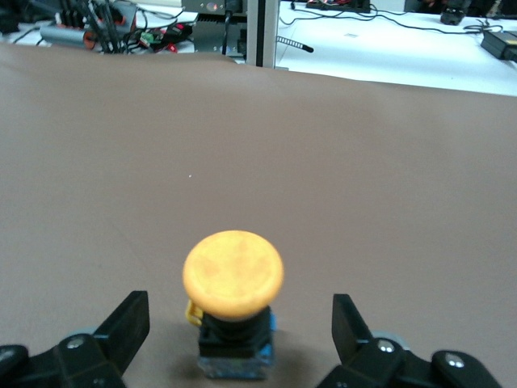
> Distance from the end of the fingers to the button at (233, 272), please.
6.3 cm
